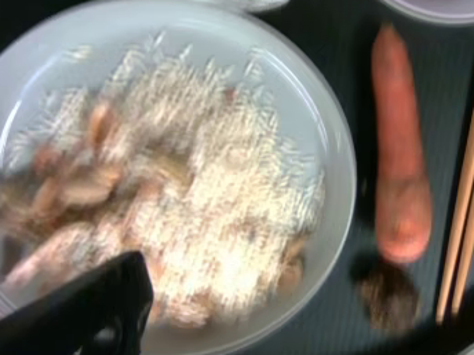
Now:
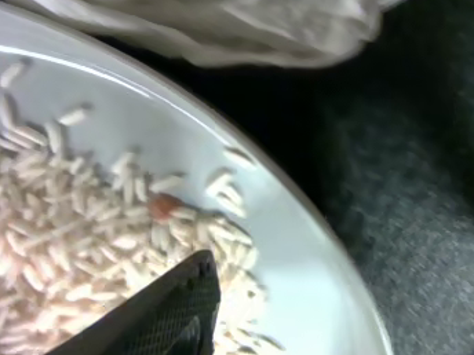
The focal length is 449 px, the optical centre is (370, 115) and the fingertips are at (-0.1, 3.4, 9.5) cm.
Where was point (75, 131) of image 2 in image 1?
[189, 54]
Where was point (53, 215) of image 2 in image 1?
[185, 93]
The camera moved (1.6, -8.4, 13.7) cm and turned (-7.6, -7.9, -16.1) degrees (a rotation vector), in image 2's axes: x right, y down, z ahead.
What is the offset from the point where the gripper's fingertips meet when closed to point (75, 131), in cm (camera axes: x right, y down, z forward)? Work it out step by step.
Match in image 1: (189, 54)
Lens distortion: small
Corrected for the turn = (189, 54) rotated by (7.6, 7.9, 16.1) degrees = (284, -43)
Shift in x = 284 − 75 = 209 px
Pixels from centre = 284 − 370 = -86 px
Depth = (focal length × move right − pixels from centre × move ahead) ÷ shift = (449 × 1.6 − (-86) × 13.7) ÷ 209 = (718.4 − (-1178.2)) ÷ 209 = 1896.6 ÷ 209 = 9.1 cm
Right of the camera = (x − centre x) × depth ÷ focal length = (75 − 370) × 9.1 ÷ 449 = -6.0 cm
Down from the camera = (y − centre y) × depth ÷ focal length = (131 − 115) × 9.1 ÷ 449 = 0.3 cm
Offset = (right, down, depth) − fingertips = (-6.0, 0.3, 9.1) − (-0.1, 3.4, 9.5) = (-5.9, -3.1, -0.4) cm
Between the fingers? no
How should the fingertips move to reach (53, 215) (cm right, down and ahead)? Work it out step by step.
Match in image 1: (185, 93)
Lens distortion: small
Corrected for the turn = (185, 93) rotated by (7.6, 7.9, 16.1) degrees = (271, -6)
Shift in y = -6 − 215 = -221 px
Pixels from centre = -6 − 115 = -121 px
Depth = (focal length × move down − pixels from centre × move ahead) ÷ shift = (449 × (-8.4) − (-121) × 13.7) ÷ (-221) = (-3771.6 − (-1657.7)) ÷ (-221) = -2113.9 ÷ (-221) = 9.6 cm
Right of the camera = (x − centre x) × depth ÷ focal length = (53 − 370) × 9.6 ÷ 449 = -6.8 cm
Down from the camera = (y − centre y) × depth ÷ focal length = (215 − 115) × 9.6 ÷ 449 = 2.1 cm
Offset = (right, down, depth) − fingertips = (-6.8, 2.1, 9.6) − (-0.1, 3.4, 9.5) = (-6.7, -1.3, 0.1) cm
Between the fingers? no
